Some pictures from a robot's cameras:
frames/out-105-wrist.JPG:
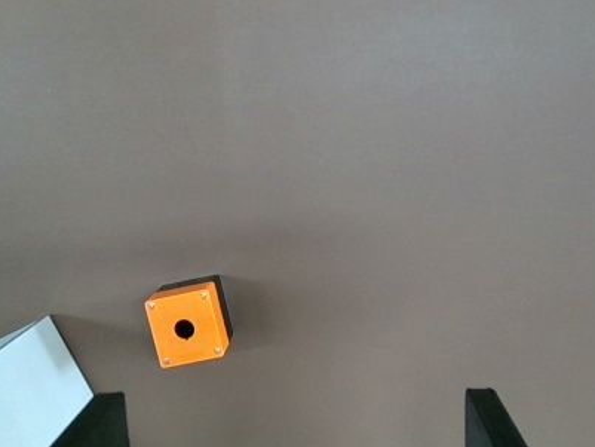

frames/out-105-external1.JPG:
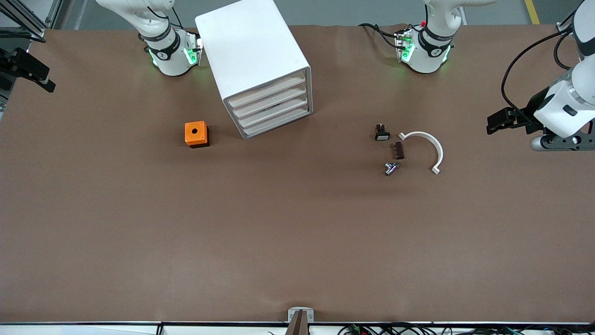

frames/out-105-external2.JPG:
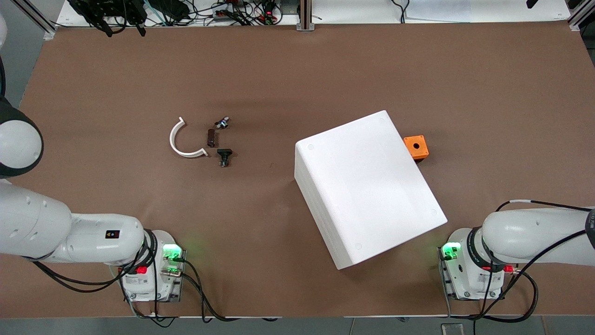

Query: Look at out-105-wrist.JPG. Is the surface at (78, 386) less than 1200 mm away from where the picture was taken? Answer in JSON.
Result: {"result": true}
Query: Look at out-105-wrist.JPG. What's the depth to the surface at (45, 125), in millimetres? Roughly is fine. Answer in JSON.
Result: {"result_mm": 670}
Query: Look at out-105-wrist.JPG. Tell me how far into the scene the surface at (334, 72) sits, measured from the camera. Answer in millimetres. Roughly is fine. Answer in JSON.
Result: {"result_mm": 635}
